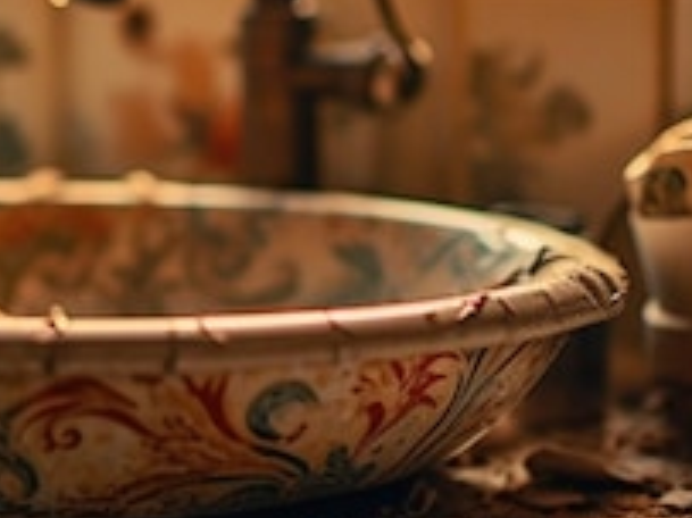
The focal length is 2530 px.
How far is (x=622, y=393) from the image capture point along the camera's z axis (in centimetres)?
121

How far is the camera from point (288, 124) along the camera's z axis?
1.22m

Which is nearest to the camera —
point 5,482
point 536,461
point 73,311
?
point 5,482

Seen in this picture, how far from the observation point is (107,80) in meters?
1.36

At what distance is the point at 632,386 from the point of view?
4.01ft

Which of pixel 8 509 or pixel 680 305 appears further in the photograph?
pixel 680 305

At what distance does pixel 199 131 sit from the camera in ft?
4.41

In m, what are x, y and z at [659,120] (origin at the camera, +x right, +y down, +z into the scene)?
(0.15, -0.07, 1.20)

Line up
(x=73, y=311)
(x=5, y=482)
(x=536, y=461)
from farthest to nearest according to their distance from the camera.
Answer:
1. (x=73, y=311)
2. (x=536, y=461)
3. (x=5, y=482)

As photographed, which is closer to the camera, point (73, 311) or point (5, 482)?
point (5, 482)

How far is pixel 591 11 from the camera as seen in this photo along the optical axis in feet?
3.98

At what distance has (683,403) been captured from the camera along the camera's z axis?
1.12 meters

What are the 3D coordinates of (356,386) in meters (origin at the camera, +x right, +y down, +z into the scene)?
(0.00, 0.04, 0.83)

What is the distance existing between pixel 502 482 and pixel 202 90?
1.33 feet

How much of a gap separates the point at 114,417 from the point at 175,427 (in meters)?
0.02

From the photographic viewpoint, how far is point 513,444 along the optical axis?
1.08 metres

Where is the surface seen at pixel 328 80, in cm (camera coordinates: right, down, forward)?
(-1, -8, 120)

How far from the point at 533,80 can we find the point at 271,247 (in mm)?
157

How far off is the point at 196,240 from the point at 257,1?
0.39ft

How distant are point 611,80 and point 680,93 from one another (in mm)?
37

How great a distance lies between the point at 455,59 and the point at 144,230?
180 millimetres

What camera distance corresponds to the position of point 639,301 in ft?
4.06
